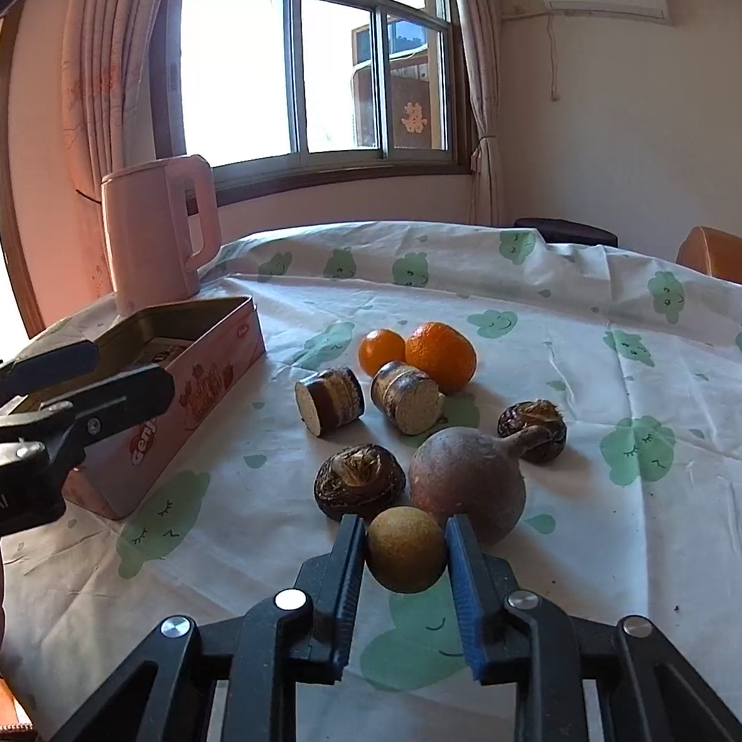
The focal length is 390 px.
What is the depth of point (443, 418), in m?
0.22
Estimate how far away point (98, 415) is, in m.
0.09
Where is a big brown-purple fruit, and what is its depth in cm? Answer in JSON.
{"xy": [466, 477], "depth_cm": 13.2}
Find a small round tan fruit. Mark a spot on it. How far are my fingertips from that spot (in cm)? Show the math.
Where the fingertips would meet: pixel (404, 532), depth: about 12.9 cm
Small round tan fruit: pixel (405, 548), depth: about 10.8 cm
Ahead = object depth - fingertip depth = 10.8 - 12.9 = -2.1 cm
Right of the fingertips: about 0.0 cm
Down from the fingertips: about -0.1 cm
Straight-line distance = sqrt(ahead^2 + right^2 + down^2) = sqrt((-2.1)^2 + 0.0^2 + (-0.1)^2) = 2.1 cm
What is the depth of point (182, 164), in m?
0.35
